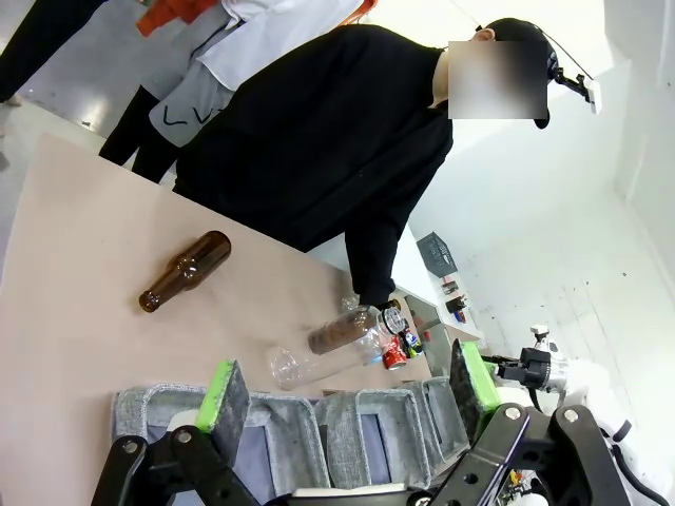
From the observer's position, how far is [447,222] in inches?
122.09

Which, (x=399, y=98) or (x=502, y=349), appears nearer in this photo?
(x=399, y=98)

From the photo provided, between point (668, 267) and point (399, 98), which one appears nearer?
point (399, 98)

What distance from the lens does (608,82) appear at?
69.23 inches

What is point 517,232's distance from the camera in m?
3.413

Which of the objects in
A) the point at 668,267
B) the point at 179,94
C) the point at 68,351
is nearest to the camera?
the point at 68,351

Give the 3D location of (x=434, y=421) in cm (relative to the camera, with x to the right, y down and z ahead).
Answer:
(28.5, 48.3, 104.5)

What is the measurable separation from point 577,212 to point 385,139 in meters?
3.231

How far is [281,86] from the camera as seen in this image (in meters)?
0.640

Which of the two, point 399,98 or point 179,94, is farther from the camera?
point 179,94

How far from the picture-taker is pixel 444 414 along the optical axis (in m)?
1.066

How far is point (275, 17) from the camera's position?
917mm

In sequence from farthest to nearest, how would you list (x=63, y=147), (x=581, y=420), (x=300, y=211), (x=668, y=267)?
(x=668, y=267) > (x=300, y=211) > (x=63, y=147) > (x=581, y=420)

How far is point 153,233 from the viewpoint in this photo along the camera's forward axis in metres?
0.521

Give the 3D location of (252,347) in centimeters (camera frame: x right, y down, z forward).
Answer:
(-13.9, 14.3, 59.6)

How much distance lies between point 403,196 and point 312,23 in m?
0.594

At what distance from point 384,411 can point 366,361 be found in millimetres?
295

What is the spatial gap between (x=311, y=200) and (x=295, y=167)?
0.082m

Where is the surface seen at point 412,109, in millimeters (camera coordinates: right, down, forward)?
(149, -300, 714)

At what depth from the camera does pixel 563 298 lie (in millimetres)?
3047

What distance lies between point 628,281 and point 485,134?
2001mm

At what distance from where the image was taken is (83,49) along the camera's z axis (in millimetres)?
1418

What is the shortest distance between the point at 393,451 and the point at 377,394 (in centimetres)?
20.1
